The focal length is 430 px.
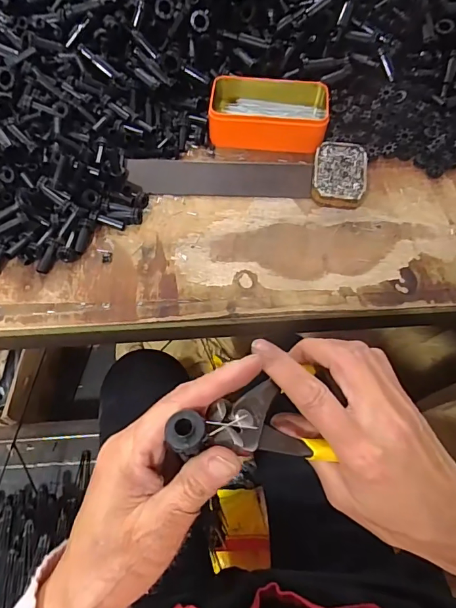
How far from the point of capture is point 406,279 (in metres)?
0.457

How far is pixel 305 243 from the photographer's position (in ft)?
1.577

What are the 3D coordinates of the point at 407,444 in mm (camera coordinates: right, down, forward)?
(98, 77, 234)

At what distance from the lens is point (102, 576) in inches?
8.16

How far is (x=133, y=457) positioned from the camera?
0.214m

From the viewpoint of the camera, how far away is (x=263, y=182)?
50.7 centimetres

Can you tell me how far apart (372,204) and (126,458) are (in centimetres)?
41.4

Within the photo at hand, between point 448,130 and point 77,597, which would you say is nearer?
point 77,597

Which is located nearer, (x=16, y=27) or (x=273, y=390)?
(x=273, y=390)

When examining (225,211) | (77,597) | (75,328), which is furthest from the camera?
(225,211)

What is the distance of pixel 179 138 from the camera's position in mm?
527

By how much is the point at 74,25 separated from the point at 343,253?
440 millimetres

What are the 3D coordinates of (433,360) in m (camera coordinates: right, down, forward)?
(0.490, 0.134, 1.018)

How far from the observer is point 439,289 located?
452mm

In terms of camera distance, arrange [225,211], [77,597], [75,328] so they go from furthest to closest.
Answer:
1. [225,211]
2. [75,328]
3. [77,597]

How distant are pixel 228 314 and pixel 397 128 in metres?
0.322

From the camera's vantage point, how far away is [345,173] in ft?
1.658

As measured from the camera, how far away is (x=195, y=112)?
552 millimetres

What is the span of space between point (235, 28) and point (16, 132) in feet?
1.095

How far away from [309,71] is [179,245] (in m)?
0.305

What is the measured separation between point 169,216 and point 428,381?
834 mm

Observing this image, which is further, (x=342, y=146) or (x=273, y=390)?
(x=342, y=146)

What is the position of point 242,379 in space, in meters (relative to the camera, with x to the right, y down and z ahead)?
(0.007, 0.038, 0.219)
